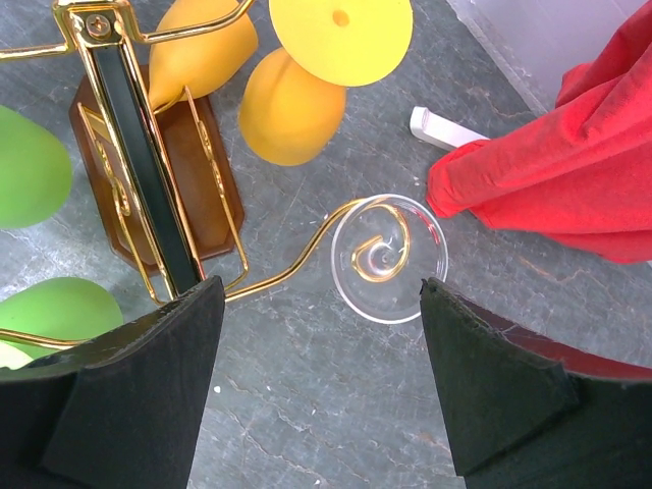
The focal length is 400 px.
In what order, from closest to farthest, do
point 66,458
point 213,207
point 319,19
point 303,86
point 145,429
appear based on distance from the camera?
1. point 66,458
2. point 145,429
3. point 319,19
4. point 303,86
5. point 213,207

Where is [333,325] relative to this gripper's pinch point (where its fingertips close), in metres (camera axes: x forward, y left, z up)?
(0.314, -0.011, -0.076)

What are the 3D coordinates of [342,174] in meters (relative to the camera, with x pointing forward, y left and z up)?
(0.478, -0.020, 0.085)

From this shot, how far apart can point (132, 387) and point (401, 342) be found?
43.7 centimetres

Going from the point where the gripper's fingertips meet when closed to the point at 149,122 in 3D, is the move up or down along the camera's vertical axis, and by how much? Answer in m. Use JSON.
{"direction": "up", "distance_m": 0.066}

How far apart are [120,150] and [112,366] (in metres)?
0.11

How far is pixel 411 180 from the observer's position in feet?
1.65

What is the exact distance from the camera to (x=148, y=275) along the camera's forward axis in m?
0.40

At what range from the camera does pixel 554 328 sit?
547 millimetres

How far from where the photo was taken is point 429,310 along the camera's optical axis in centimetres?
13.7

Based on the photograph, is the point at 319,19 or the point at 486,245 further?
the point at 486,245

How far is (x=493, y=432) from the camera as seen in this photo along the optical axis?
0.09 metres

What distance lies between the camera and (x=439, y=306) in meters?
0.13

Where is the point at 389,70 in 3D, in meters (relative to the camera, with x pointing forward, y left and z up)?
(0.205, -0.033, 0.090)

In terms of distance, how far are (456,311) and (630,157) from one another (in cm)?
31.8

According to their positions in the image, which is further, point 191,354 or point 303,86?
point 303,86

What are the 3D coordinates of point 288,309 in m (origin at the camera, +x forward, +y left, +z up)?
(0.451, 0.042, -0.072)

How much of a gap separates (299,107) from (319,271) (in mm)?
229

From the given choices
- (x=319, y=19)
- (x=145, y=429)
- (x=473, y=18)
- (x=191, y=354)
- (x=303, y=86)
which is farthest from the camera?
(x=473, y=18)

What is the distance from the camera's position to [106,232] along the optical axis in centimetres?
39.8

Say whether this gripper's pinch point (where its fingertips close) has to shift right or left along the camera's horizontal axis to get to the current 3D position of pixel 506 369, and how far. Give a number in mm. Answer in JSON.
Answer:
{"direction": "right", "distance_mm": 39}

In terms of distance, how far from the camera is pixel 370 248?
21.9cm

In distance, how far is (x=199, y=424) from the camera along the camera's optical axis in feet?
0.40

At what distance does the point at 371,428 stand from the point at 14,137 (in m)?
0.44

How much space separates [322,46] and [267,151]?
0.450 feet

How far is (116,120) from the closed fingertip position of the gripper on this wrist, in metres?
0.10

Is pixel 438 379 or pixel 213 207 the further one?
pixel 213 207
